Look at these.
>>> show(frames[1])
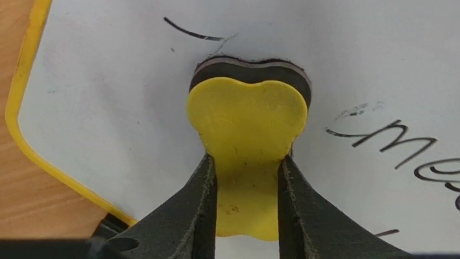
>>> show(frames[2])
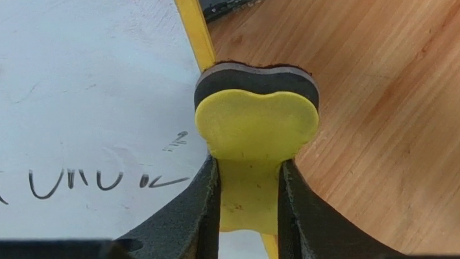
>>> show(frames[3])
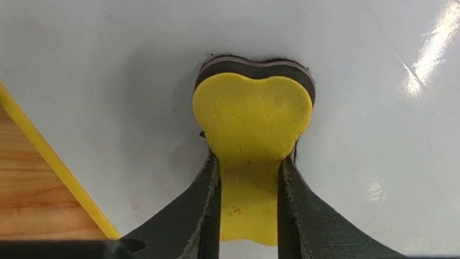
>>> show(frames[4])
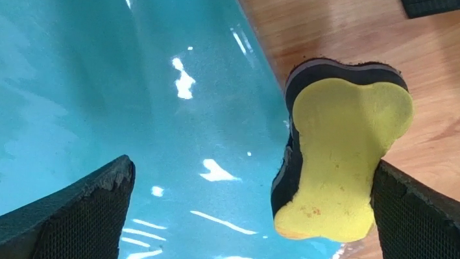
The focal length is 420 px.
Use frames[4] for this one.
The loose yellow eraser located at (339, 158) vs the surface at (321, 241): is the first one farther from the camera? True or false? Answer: false
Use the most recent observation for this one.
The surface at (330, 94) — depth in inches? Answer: approximately 4.9in
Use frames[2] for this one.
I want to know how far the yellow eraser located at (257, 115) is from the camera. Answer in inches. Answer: approximately 5.1in
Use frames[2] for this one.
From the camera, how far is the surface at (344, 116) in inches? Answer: approximately 10.7in
